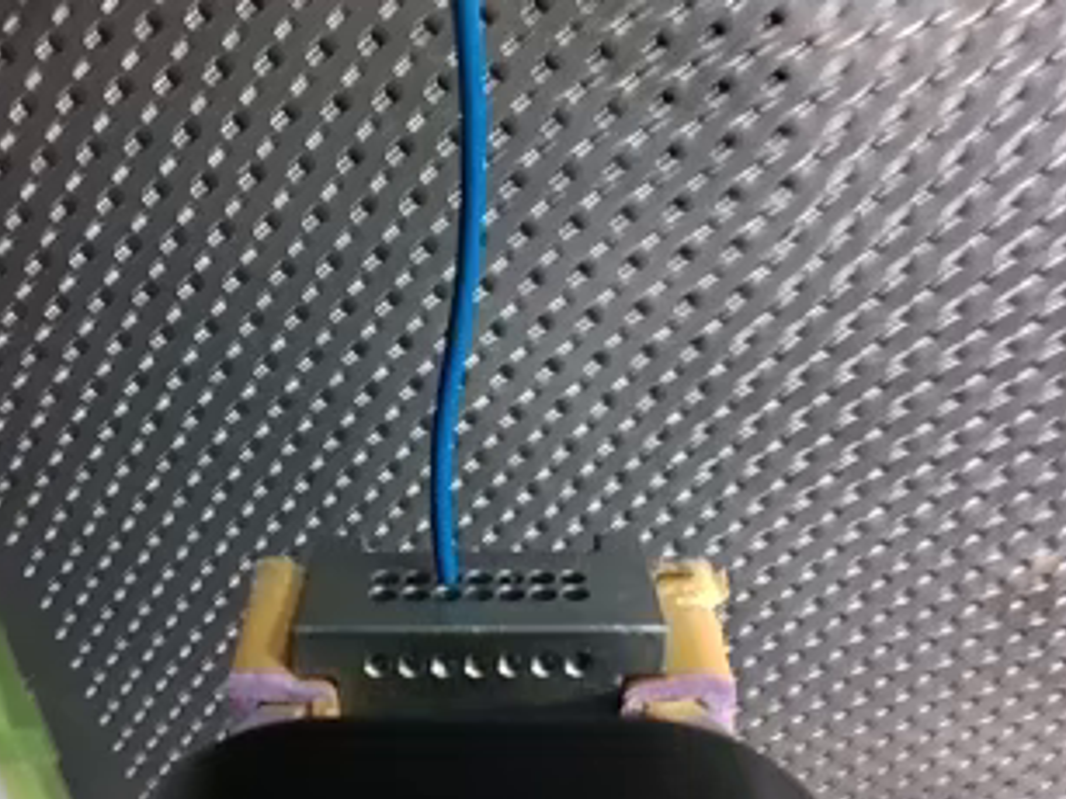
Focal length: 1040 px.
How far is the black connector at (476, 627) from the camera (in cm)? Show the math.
Actual size ≈ 4.0 cm
Edge pixels: (293, 633), (660, 623)
Size in the image = sqrt((660 - 293)^2 + (633 - 623)^2) = 367 px
Depth = focal length * actual size / size in the image = 1040 * 4.0 / 367 = 11.3 cm
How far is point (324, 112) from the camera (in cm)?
39.4
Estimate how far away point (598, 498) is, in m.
0.47
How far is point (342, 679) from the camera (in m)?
0.12
